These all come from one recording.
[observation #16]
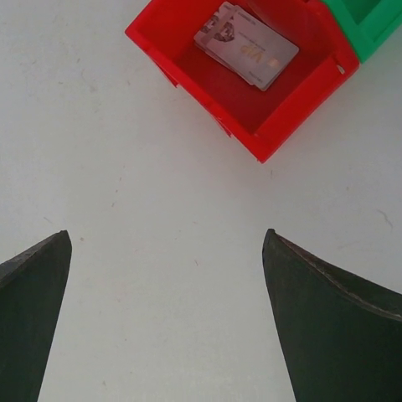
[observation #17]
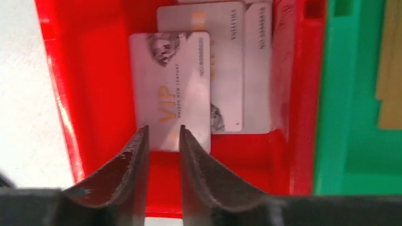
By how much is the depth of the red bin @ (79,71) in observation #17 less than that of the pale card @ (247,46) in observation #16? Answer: 22.6 cm.
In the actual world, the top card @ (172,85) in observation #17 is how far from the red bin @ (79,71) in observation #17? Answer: Roughly 7.3 cm.
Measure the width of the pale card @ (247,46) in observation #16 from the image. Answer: Roughly 5.8 cm.
